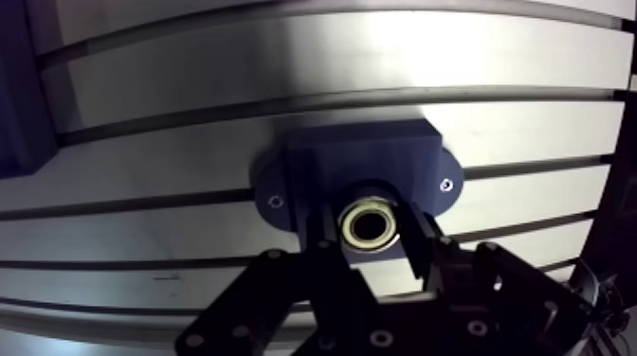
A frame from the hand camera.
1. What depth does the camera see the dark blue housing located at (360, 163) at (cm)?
17.1
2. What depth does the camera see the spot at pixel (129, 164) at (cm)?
19.5
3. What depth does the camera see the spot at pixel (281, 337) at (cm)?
26.5
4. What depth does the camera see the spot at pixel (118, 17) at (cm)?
15.4
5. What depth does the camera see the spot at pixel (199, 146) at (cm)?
19.1
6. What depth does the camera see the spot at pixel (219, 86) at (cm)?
17.5
